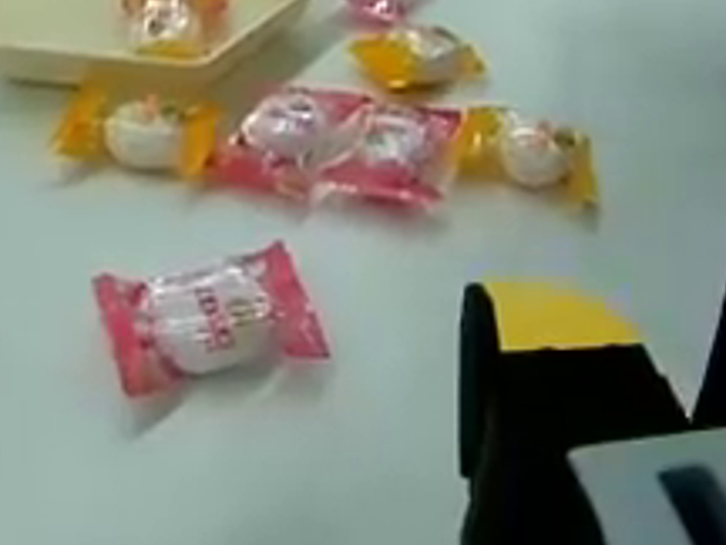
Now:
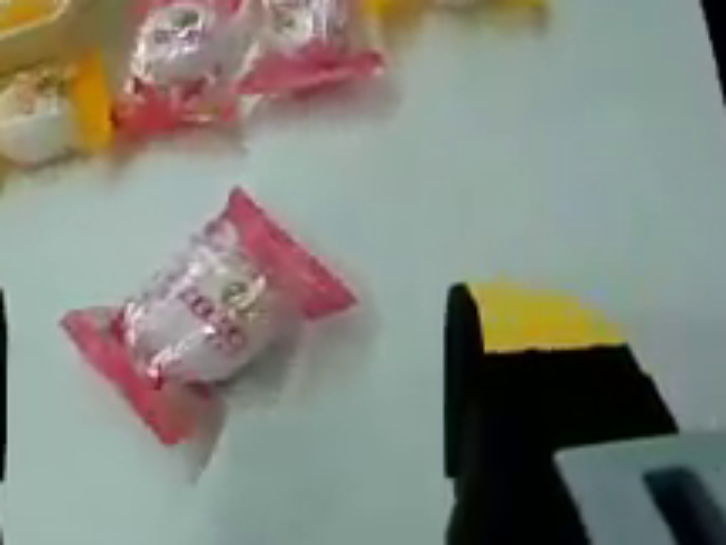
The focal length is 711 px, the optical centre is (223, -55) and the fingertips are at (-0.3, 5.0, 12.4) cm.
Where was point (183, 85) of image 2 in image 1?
[276, 155]
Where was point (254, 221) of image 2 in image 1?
[284, 269]
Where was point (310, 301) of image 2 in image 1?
[295, 342]
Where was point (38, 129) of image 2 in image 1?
[149, 140]
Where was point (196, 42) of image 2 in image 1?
[301, 127]
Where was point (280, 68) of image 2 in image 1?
[359, 173]
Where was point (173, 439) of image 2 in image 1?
[136, 392]
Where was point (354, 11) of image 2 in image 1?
[438, 154]
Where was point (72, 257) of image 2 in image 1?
[128, 242]
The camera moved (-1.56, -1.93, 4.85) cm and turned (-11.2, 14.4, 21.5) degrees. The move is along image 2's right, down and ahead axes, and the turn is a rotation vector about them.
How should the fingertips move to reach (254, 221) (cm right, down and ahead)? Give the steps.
Match in image 1: (284, 269)
Lens distortion: significant, but it mostly cancels in the depth
Without the rotation = (284, 269) rotated by (11.2, -14.4, -21.5) degrees = (192, 105)
Disparity in y = 105 − 221 = -116 px
Pixels from centre = 105 − (-55) = 160 px
Depth = (focal length × move down − pixels from centre × move ahead) / disparity = (711 × (-1.93) − 160 × 4.85) / (-116) = (-1372.23 − 776) / (-116) = -2148.23 / (-116) = 18.5 cm
Right of the camera ≈ 0.8 cm
Down from the camera ≈ 7.6 cm
Offset = (right, down, depth) − fingertips = (0.8, 7.6, 18.5) − (-0.3, 5.0, 12.4) = (1.1, 2.6, 6.1) cm
Between the fingers? no
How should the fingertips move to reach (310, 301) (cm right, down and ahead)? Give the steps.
Match in image 1: (295, 342)
Lens distortion: significant, but it mostly cancels in the depth
Without the rotation = (295, 342) rotated by (11.2, -14.4, -21.5) degrees = (224, 157)
Disparity in y = 157 − 301 = -144 px
Pixels from centre = 157 − (-55) = 212 px
Depth = (focal length × move down − pixels from centre × move ahead) / disparity = (711 × (-1.93) − 212 × 4.85) / (-144) = (-1372.23 − 1028.2) / (-144) = -2400.43 / (-144) = 16.7 cm
Right of the camera ≈ 2.3 cm
Down from the camera ≈ 9.2 cm
Offset = (right, down, depth) − fingertips = (2.3, 9.2, 16.7) − (-0.3, 5.0, 12.4) = (2.6, 4.2, 4.3) cm
Between the fingers? no
